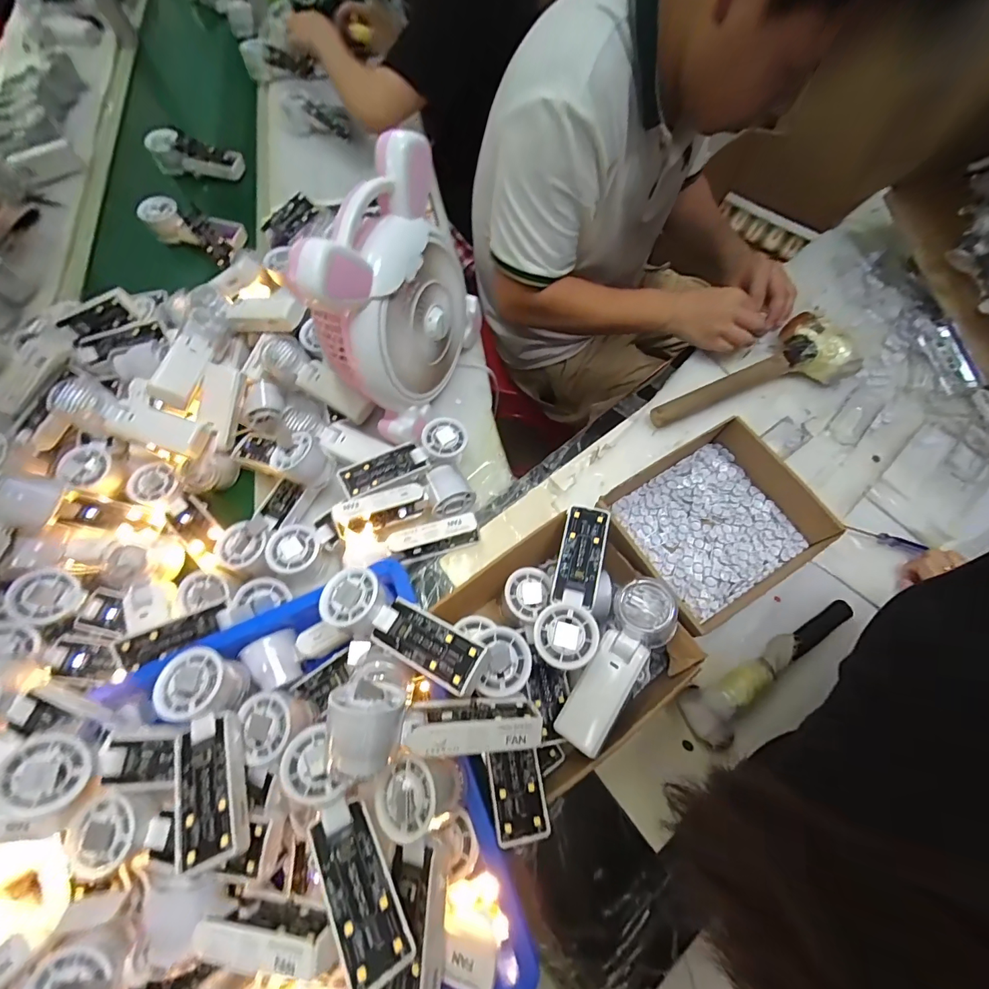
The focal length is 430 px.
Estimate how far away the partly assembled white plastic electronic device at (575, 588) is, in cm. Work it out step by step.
Opposite edges: (577, 506), (562, 670)
True span: about 16.2 cm
Span in pixels = sqrt((577 - 562)^2 + (670 - 506)^2) = 165 px
Distance from the camera = focal length * true span / span in pixels = 430 * 16.2 / 165 = 42.2 cm
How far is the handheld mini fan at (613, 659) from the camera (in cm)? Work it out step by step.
Opposite edges: (665, 583), (566, 741)
True span: about 17.3 cm
Span in pixels = sqrt((665 - 566)^2 + (741 - 583)^2) = 186 px
Distance from the camera = focal length * true span / span in pixels = 430 * 17.3 / 186 = 40.0 cm
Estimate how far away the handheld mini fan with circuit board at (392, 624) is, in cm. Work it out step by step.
Opposite edges: (326, 584), (484, 672)
True span: about 16.0 cm
Span in pixels = sqrt((484 - 326)^2 + (672 - 584)^2) = 181 px
Distance from the camera = focal length * true span / span in pixels = 430 * 16.0 / 181 = 38.0 cm
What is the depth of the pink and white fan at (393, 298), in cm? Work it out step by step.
Opposite edges: (407, 130), (393, 430)
True span: about 35.6 cm
Span in pixels = sqrt((407 - 393)^2 + (430 - 130)^2) = 300 px
Distance from the camera = focal length * true span / span in pixels = 430 * 35.6 / 300 = 51.0 cm
